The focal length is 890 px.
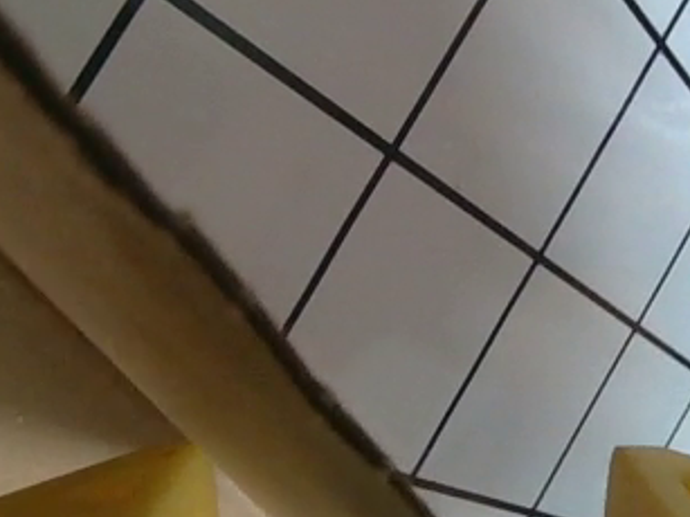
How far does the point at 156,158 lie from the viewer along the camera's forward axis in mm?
231

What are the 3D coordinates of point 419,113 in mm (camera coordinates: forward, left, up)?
(281, -24, 46)

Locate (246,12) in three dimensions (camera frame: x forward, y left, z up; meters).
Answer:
(0.229, 0.026, 0.064)

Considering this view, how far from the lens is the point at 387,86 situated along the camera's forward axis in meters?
0.268

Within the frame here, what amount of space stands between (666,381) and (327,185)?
275mm

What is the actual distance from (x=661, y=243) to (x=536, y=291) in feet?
0.290

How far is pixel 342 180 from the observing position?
0.273 m

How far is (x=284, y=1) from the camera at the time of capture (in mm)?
235

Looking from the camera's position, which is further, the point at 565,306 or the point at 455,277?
the point at 565,306

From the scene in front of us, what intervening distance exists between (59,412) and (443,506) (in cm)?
18.8

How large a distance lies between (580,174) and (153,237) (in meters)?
0.181

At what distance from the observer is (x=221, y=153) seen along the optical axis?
0.796 feet

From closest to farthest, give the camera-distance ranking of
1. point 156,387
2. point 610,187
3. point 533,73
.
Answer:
point 156,387 < point 533,73 < point 610,187

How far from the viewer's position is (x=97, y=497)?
81mm

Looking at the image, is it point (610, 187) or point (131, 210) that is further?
point (610, 187)

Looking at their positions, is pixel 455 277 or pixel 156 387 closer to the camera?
pixel 156 387

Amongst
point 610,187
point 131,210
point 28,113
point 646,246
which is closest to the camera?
point 28,113

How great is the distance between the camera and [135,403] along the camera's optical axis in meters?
0.259

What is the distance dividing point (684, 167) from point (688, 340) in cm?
11.2

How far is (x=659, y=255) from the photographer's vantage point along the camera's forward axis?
41.1 cm

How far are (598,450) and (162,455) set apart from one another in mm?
392

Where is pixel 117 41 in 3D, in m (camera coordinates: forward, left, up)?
(0.212, 0.054, 0.052)

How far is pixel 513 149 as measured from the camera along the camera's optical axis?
1.040 feet
